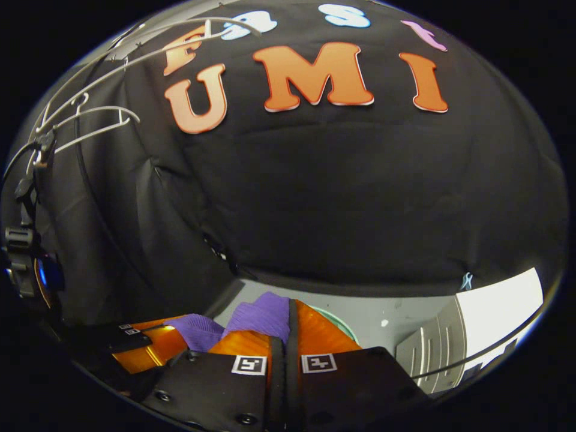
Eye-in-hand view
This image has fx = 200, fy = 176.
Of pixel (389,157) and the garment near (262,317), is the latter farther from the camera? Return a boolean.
False
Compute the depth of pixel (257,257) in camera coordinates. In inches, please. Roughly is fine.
Roughly 41 inches from the viewpoint.
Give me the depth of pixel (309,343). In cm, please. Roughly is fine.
Approximately 8 centimeters.
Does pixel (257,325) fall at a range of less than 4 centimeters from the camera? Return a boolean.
False
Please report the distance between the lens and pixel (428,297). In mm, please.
Looks like 760 millimeters.
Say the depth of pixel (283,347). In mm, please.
Looks like 78 millimeters.
